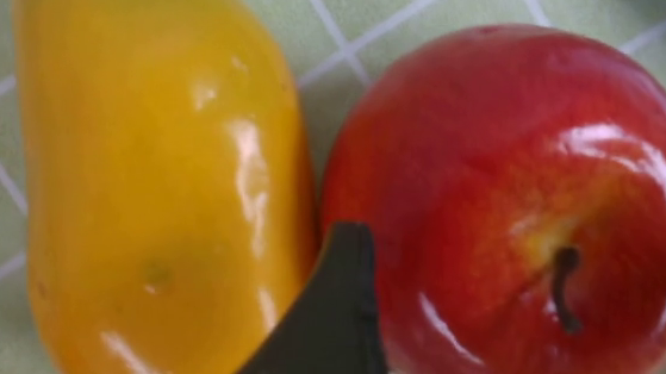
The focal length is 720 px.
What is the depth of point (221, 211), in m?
0.14
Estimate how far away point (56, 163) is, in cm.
14.3
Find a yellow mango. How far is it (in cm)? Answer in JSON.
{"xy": [147, 164], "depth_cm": 14.0}
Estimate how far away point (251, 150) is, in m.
0.15
